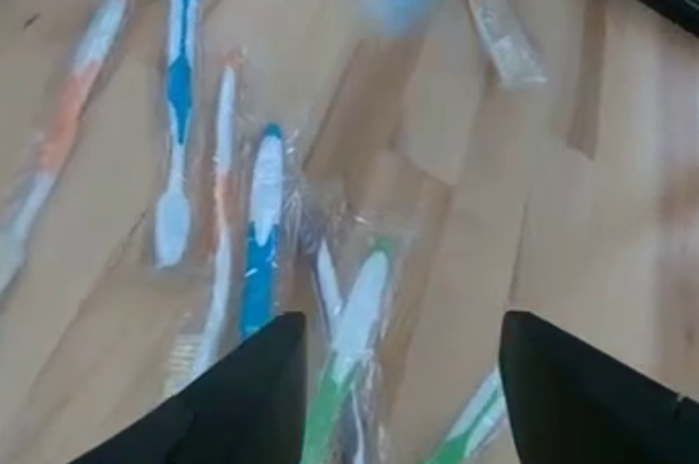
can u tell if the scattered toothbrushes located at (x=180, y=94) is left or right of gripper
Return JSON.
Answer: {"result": "left"}
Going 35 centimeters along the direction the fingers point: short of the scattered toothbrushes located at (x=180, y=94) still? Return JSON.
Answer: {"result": false}
